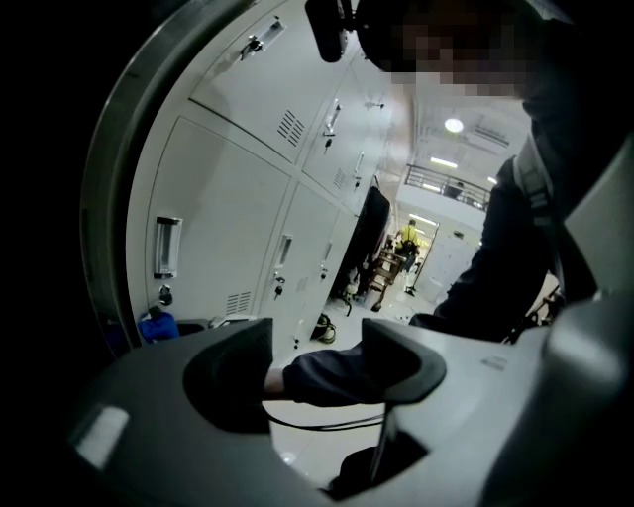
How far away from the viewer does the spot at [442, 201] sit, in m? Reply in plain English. About 3.15 metres from the camera.
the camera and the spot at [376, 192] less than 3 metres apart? yes
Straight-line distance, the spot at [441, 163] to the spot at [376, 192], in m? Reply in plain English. Close to 3.96 metres.
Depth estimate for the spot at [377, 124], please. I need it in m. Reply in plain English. 0.60 metres or so.
